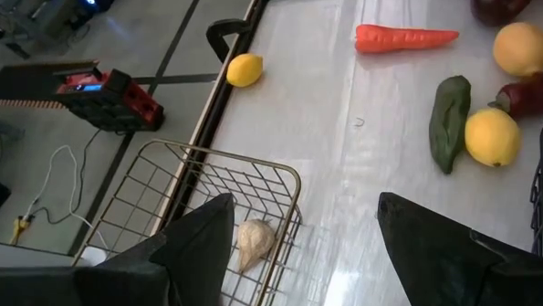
The spot at pixel (x=284, y=279) — depth?
[a] 0.52 meters [b] 0.36 meters [c] 0.74 meters [d] 1.06 meters
b

Give me the depth of the spot at pixel (x=80, y=203).
[a] 3.76 meters [b] 1.82 meters
b

For this image, determine the depth of the spot at pixel (x=18, y=92).
[a] 2.81 meters [b] 6.08 meters [c] 1.30 meters
a

